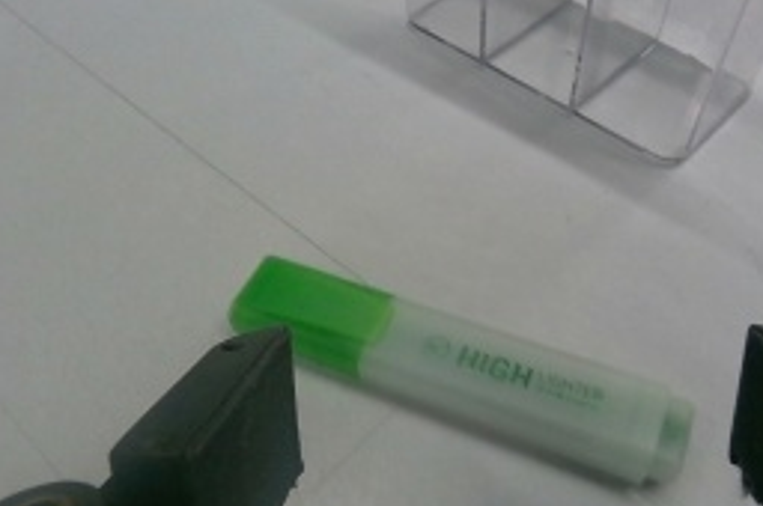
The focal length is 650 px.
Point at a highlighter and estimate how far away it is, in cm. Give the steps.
Position in the image: (567, 406)
Endpoints: (237, 297), (684, 447)
Apparent size = sqrt((684 - 237)**2 + (447 - 297)**2) = 471 px
True size ~ 11.9 cm
Depth = focal length * true size / apparent size = 650 * 11.9 / 471 = 16.4 cm
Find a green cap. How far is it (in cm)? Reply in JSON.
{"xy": [335, 311], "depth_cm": 16.9}
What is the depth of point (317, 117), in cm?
23.0
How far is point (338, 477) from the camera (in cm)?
16.0
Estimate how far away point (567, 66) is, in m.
0.24
